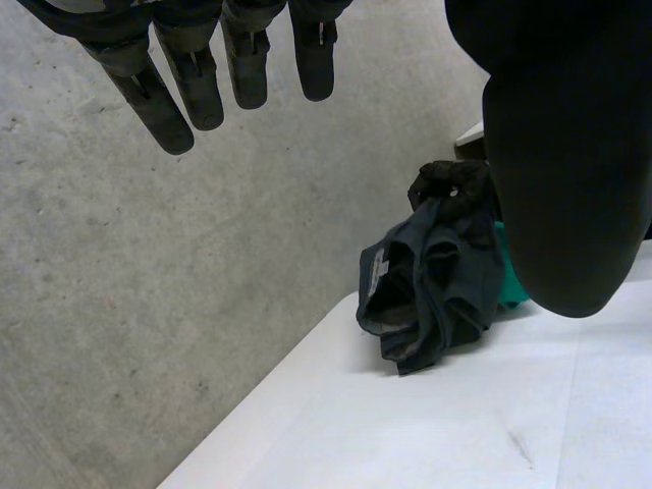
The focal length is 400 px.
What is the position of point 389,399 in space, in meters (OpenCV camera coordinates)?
(0.085, 0.206, 0.541)

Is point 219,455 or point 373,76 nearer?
point 219,455

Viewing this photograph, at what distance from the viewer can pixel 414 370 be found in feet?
1.888

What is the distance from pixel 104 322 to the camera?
0.598 metres

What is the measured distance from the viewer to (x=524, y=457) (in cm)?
36.7

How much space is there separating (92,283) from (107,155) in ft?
0.694

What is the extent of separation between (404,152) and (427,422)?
101.3 cm

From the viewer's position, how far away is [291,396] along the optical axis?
665 millimetres

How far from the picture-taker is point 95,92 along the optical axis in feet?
2.139

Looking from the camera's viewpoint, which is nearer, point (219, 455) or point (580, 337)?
point (580, 337)

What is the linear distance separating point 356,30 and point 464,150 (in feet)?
2.241

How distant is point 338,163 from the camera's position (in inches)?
42.04

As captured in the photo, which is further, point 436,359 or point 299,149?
point 299,149

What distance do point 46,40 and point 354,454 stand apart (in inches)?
29.40

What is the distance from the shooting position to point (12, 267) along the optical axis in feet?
1.741

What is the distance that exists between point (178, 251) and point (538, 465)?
0.601 meters

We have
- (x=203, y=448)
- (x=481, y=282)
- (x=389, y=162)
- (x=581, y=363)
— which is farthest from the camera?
(x=389, y=162)

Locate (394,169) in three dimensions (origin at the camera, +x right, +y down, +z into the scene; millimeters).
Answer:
(213, -247, 1260)

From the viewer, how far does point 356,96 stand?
1.179 metres

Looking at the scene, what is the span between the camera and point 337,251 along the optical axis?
100.6 cm

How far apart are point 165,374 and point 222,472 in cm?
18.4

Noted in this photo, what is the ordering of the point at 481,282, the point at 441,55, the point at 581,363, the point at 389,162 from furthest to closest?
1. the point at 441,55
2. the point at 389,162
3. the point at 481,282
4. the point at 581,363

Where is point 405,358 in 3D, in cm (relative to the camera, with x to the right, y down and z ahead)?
(11.2, 15.7, 56.7)
